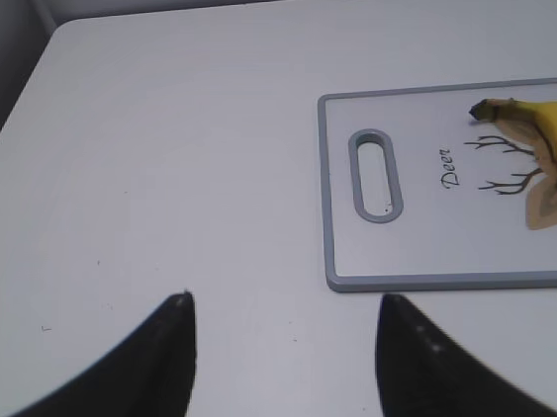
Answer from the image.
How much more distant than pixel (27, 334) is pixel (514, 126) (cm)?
7.2 centimeters
